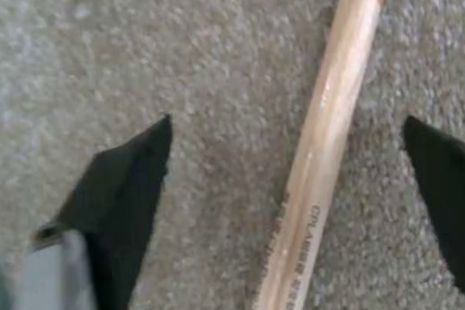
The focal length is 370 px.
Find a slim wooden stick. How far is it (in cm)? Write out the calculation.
Location: (337, 96)
Endpoints: (304, 120), (348, 132)
Size in the image = sqrt((348 - 304)^2 + (132 - 120)^2) = 46 px
Actual size ≈ 1.5 cm
Distance from the camera = focal length * actual size / size in the image = 370 * 1.5 / 46 = 12.1 cm
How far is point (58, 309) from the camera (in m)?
0.067
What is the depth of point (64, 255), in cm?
7.4
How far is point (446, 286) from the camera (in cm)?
12.4
